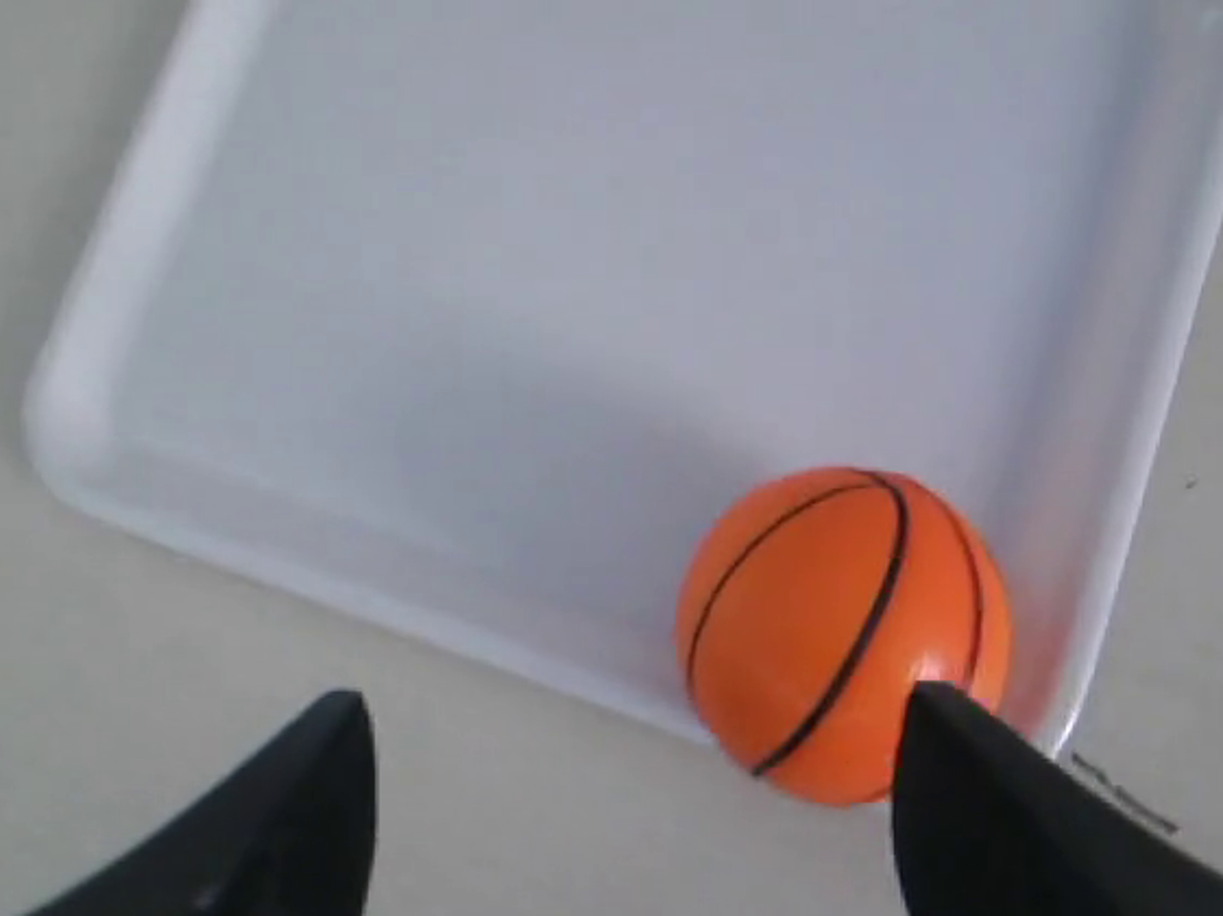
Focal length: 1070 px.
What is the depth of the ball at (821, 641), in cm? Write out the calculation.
True span ~ 5.3 cm
Edges: (709, 728), (970, 527)
Apparent span = sqrt((970 - 709)**2 + (728 - 527)**2) = 329 px
Depth = focal length * true span / apparent span = 1070 * 5.3 / 329 = 17.2 cm
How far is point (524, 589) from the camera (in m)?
0.242
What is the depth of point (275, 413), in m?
0.267
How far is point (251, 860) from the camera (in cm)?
8.4
